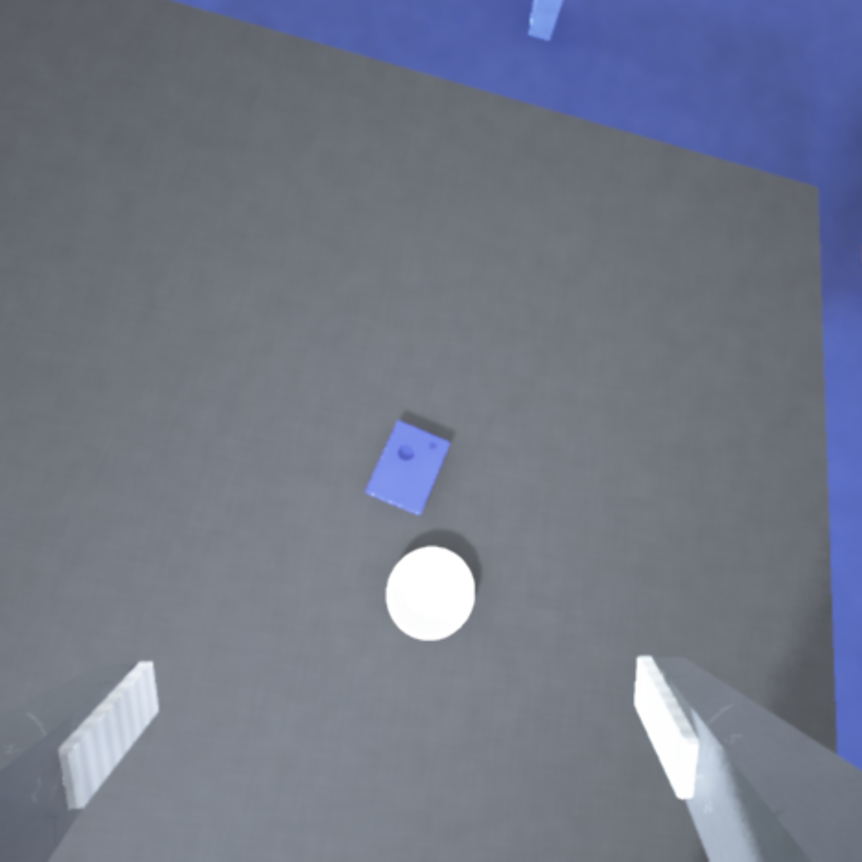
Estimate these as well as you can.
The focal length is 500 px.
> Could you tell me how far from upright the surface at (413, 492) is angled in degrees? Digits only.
90
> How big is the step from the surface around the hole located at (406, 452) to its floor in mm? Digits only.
4
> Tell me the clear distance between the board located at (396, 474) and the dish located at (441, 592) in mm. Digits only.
29
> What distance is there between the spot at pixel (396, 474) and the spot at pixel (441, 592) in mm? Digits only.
105
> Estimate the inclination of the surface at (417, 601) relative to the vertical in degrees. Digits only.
90
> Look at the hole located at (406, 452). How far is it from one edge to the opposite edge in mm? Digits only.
15
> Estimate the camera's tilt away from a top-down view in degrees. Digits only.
14
